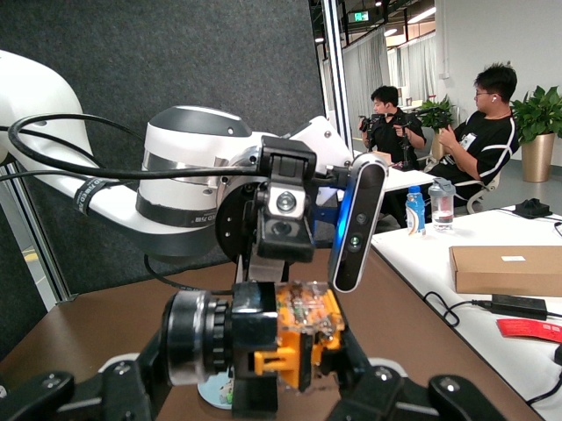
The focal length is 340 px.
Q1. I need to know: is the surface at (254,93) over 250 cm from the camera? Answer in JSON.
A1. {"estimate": false}

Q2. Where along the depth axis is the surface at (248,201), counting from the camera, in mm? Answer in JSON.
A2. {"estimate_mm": 266}

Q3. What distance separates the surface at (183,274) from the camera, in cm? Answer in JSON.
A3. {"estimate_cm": 133.7}

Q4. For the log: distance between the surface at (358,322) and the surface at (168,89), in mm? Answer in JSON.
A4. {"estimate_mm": 1019}

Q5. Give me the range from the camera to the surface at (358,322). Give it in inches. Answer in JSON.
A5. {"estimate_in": 34.6}

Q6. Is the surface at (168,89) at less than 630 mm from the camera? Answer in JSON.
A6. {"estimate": false}

